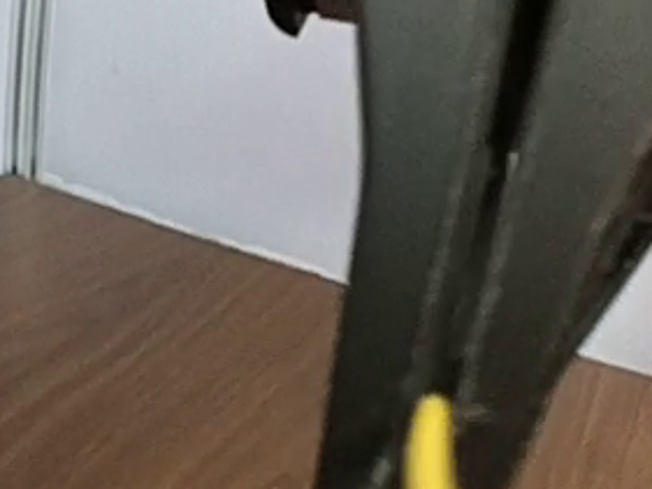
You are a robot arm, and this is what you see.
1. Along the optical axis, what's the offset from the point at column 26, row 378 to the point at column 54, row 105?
Around 32.3 centimetres deeper.
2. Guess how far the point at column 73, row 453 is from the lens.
That's 37.6 centimetres.
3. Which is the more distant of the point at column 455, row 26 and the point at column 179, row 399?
The point at column 179, row 399 is further away.
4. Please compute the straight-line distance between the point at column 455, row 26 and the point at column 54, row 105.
Around 75.6 centimetres, point to point.
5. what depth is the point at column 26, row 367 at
Approximately 43.8 centimetres.
